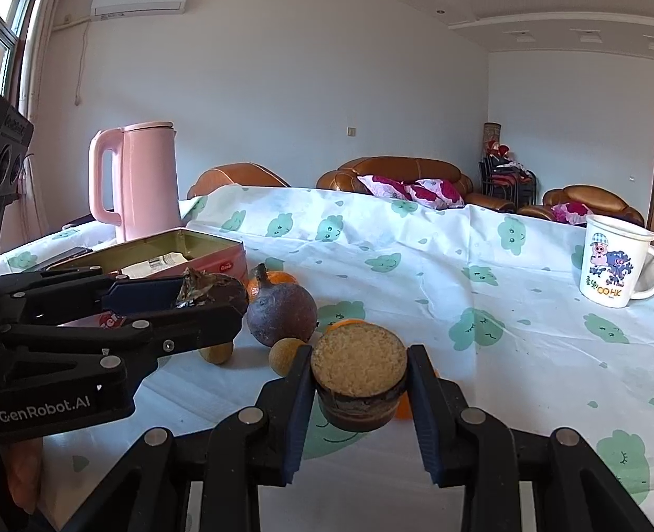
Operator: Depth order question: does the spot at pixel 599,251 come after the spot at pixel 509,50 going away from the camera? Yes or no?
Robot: No.
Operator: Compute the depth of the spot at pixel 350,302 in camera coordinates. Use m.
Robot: 0.301 metres.
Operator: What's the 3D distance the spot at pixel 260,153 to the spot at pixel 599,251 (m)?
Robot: 2.659 metres.
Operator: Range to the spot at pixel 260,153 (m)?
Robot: 2.595 metres.
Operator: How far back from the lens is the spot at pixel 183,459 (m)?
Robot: 0.064 metres.
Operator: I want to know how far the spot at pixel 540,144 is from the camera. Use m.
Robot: 3.454 metres.
